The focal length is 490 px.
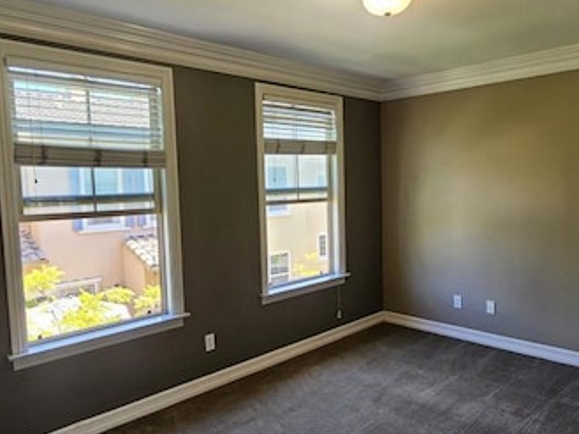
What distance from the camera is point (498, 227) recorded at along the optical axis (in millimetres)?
4078

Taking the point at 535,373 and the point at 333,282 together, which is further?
the point at 333,282

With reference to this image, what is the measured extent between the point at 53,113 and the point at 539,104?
3.43 m

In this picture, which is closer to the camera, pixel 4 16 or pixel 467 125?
pixel 4 16

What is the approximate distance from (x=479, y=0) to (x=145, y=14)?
1.85 metres

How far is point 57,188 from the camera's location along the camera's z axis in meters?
2.87

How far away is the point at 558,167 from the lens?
12.1 feet

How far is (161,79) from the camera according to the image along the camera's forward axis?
3.23m

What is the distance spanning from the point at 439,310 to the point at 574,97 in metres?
2.16

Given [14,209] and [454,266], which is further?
[454,266]

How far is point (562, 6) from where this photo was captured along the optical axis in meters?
2.66

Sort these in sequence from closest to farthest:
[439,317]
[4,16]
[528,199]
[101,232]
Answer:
[4,16] < [101,232] < [528,199] < [439,317]

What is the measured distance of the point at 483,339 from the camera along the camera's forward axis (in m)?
4.25

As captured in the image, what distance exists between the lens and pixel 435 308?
4.59 m

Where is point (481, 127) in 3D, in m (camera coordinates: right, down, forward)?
(1.65, -0.77, 4.11)

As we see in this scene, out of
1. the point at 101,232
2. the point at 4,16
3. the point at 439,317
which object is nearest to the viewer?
the point at 4,16

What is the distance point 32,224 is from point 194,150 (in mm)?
1106

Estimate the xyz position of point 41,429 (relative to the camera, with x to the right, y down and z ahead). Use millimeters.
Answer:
(-1378, 1190, 2798)

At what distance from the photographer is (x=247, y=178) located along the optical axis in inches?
148

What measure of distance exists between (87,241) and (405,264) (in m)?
2.99

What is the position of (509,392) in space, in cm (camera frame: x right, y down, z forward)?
(153, 122, 329)

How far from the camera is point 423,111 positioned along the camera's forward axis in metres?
4.53

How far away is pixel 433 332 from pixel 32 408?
10.9ft
